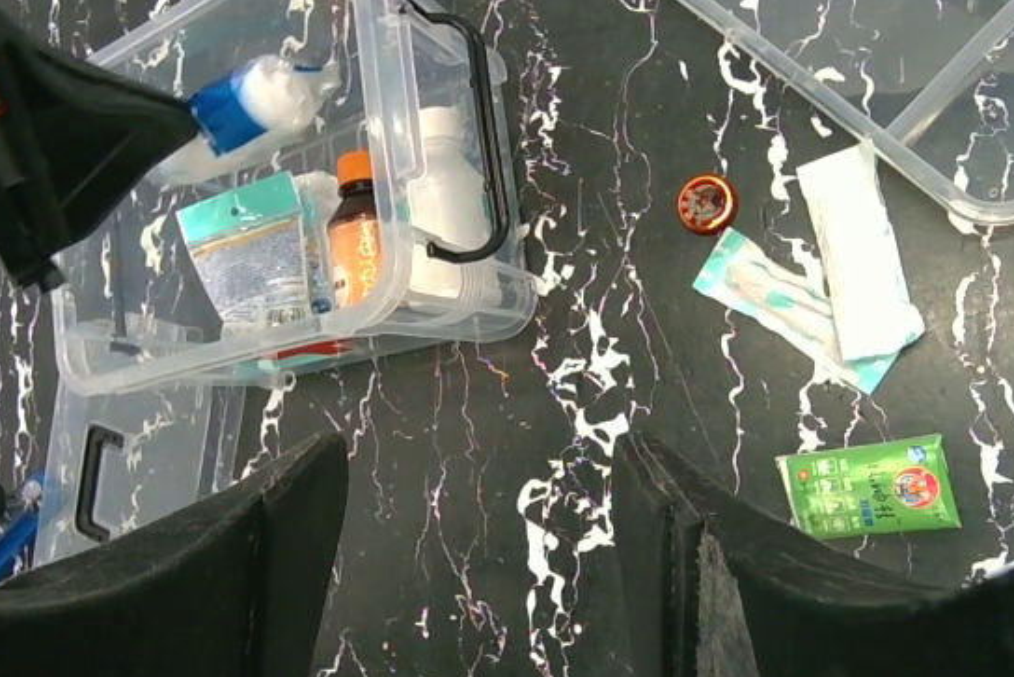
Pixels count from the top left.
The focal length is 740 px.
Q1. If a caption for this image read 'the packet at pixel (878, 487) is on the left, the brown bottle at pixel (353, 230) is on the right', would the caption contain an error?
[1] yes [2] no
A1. [1]

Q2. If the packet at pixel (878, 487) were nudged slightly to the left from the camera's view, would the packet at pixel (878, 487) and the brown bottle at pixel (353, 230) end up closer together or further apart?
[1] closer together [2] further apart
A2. [1]

